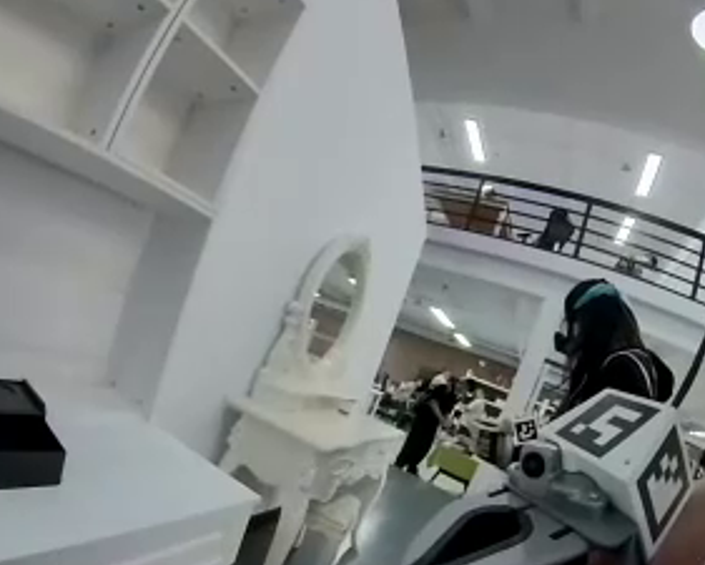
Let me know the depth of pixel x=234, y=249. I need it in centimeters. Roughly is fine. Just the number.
113

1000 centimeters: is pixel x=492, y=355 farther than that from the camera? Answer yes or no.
no

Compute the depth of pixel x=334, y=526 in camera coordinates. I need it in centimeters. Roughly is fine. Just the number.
126

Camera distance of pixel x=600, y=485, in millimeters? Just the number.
167

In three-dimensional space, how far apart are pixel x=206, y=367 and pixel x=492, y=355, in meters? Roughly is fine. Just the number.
3.92

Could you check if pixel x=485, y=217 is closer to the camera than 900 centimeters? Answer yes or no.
yes

